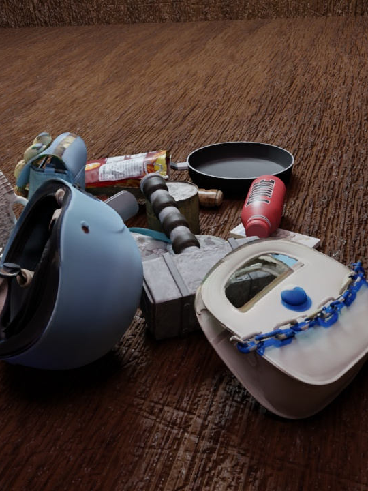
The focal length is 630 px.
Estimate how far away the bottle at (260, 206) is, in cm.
100.2
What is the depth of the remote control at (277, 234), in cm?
99.9
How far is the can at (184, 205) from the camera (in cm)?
104.7
